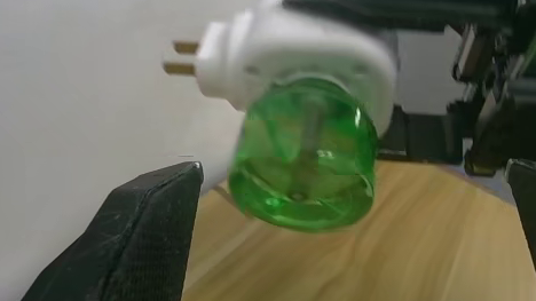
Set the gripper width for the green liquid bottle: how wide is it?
Roughly 0.041m.
